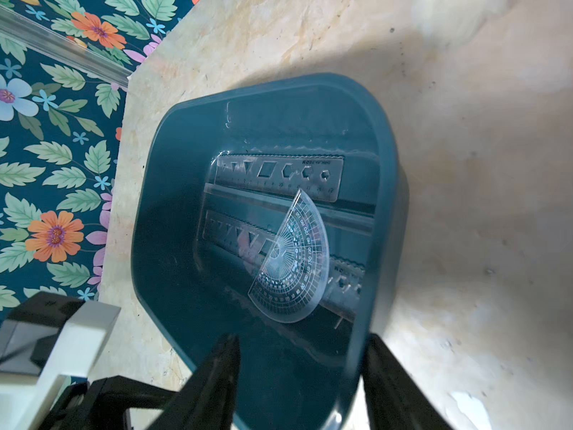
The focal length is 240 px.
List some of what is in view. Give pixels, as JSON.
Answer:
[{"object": "clear protractor", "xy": [290, 268]}]

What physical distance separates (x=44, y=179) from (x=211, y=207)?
511mm

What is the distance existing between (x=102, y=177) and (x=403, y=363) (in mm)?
714

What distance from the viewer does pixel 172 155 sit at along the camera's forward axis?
247 mm

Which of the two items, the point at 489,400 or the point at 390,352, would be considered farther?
the point at 489,400

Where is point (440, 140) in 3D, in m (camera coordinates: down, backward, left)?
(-0.040, -0.133, -0.088)

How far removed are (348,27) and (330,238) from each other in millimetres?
150

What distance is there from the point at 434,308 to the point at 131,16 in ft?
2.042

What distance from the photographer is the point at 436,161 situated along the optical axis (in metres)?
0.134

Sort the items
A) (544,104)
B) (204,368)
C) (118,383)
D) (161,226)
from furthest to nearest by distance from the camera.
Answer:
(161,226), (118,383), (544,104), (204,368)

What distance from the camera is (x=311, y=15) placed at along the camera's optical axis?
207mm

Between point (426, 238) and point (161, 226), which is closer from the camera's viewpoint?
point (426, 238)

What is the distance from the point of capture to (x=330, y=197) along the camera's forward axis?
170 mm

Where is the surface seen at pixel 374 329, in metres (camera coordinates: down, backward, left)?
(0.040, -0.090, -0.033)

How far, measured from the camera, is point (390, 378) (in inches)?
2.77

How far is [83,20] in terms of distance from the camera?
18.34 inches

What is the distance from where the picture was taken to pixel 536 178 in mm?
106

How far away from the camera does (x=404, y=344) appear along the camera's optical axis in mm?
137
